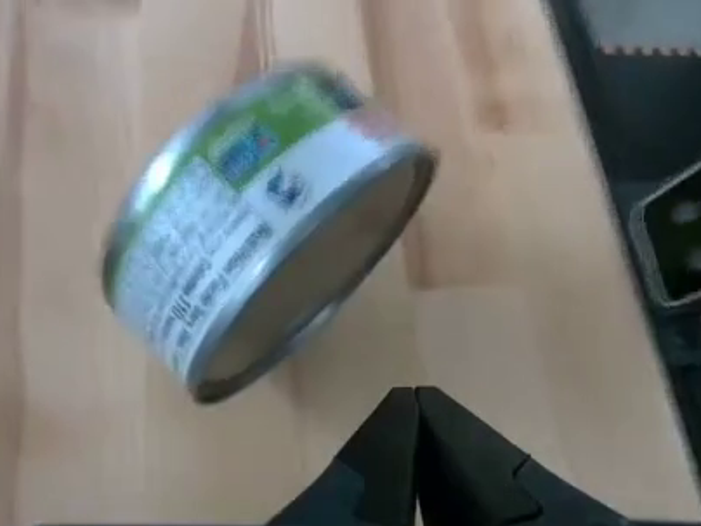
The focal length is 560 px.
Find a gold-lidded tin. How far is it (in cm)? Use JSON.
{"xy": [273, 200], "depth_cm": 10.3}
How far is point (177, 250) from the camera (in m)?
0.104
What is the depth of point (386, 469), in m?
0.071
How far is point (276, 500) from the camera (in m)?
0.165
